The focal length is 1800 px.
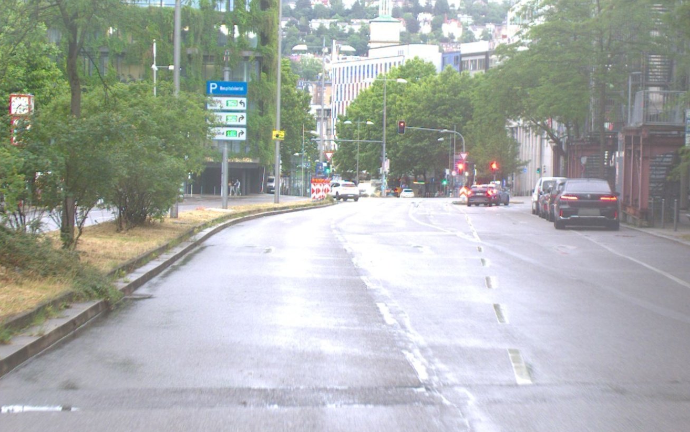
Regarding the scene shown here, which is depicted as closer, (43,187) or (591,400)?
(591,400)

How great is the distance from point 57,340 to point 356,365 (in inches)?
114

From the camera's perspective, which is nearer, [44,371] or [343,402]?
[343,402]

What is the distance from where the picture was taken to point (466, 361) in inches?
630

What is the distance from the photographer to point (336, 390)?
1384 cm

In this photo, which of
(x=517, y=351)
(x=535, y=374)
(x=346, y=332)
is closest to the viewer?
(x=535, y=374)

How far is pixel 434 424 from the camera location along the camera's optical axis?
11.7m

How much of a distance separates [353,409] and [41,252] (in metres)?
10.3

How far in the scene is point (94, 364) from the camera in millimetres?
15445

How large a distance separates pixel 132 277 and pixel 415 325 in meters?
7.15

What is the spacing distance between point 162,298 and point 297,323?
16.7 feet

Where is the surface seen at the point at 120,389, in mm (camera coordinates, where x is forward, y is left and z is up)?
(13775, 1718, -1317)

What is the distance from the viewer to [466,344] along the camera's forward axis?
57.5 feet

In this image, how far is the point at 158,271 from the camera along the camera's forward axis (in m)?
27.9

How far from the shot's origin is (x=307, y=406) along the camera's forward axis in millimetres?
12763

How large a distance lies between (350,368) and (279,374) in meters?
0.79

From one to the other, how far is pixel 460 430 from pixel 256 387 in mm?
2774

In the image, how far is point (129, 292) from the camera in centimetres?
2268

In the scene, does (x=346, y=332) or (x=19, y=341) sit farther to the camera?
(x=346, y=332)

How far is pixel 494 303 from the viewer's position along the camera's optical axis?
23.2 m

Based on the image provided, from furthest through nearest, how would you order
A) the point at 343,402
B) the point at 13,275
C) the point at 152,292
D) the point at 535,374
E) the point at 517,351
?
the point at 152,292
the point at 13,275
the point at 517,351
the point at 535,374
the point at 343,402

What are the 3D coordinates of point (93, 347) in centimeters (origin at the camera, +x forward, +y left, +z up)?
(1744, 244, -126)

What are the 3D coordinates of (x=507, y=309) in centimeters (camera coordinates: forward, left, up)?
(2229, -202, -115)
